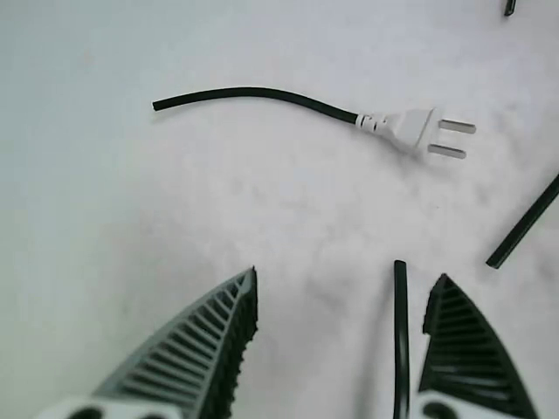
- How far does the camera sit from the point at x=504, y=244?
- Around 16.2 cm.
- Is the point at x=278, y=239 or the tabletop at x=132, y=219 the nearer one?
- The point at x=278, y=239.
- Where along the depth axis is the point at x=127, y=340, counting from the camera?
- Around 20.3 cm.
